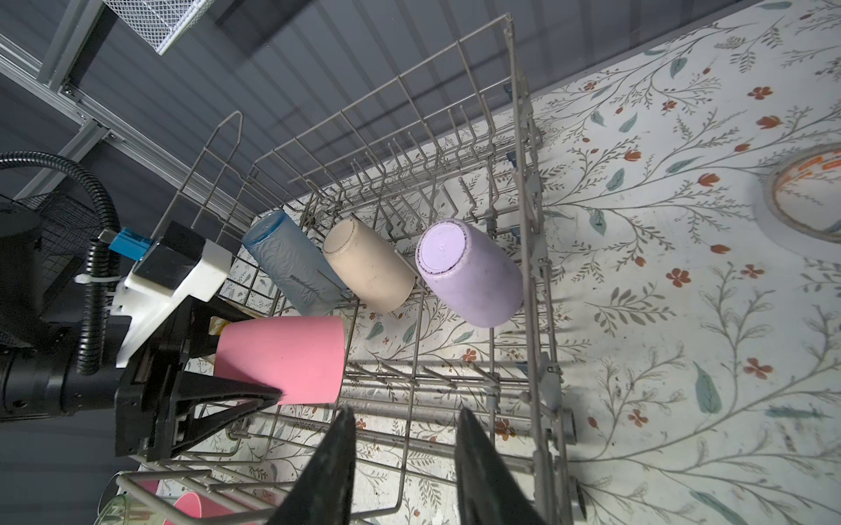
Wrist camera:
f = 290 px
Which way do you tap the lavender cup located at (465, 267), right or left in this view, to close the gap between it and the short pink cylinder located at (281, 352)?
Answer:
Left.
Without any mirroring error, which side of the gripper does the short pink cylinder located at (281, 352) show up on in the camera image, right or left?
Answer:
Left.
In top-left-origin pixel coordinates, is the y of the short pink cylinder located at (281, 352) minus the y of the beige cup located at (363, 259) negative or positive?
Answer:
Positive.
